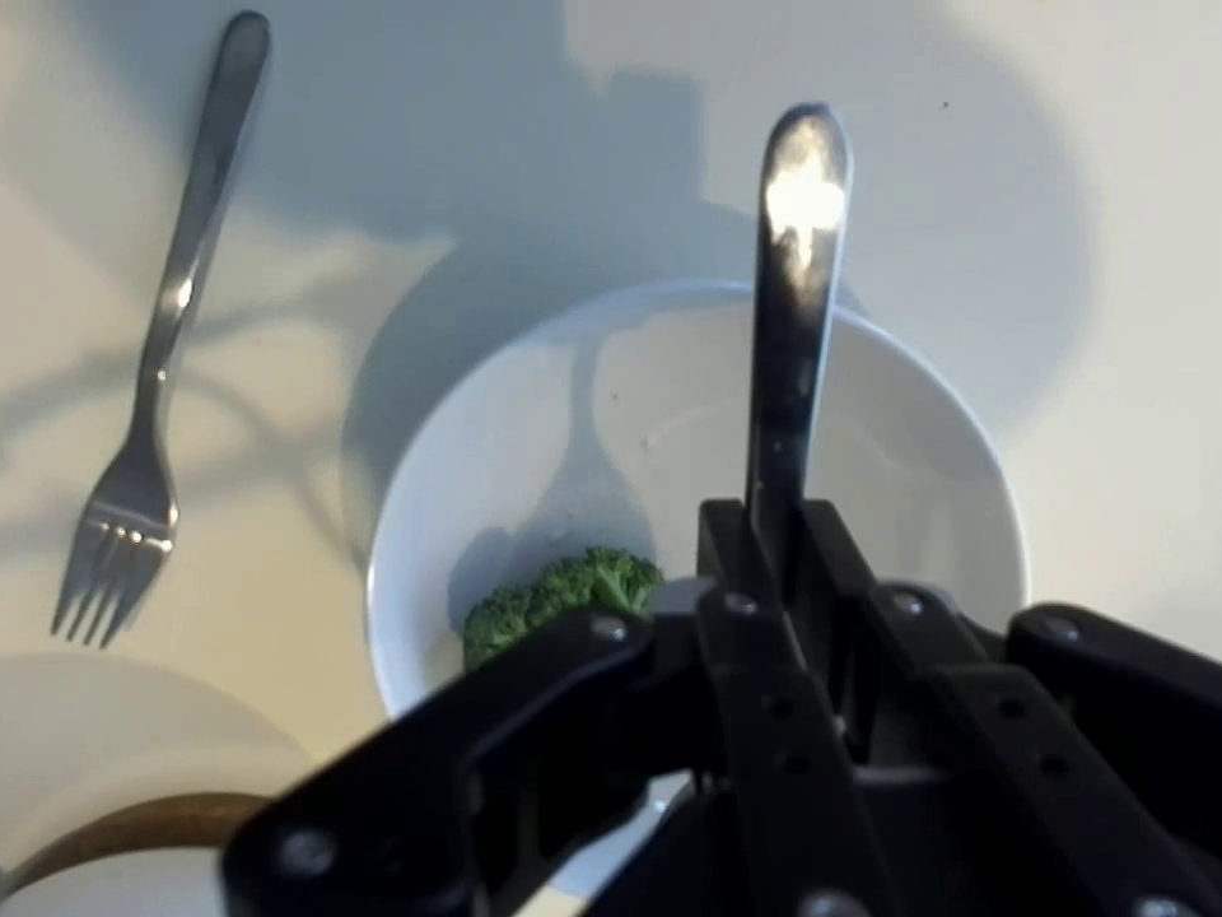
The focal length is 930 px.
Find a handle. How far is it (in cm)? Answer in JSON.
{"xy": [800, 192], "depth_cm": 14.7}
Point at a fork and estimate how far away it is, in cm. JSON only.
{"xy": [126, 524], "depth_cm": 29.9}
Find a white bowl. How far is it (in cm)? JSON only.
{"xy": [579, 443], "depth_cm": 29.8}
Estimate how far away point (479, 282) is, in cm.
28.8
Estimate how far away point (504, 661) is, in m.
0.113
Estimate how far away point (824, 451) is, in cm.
29.6
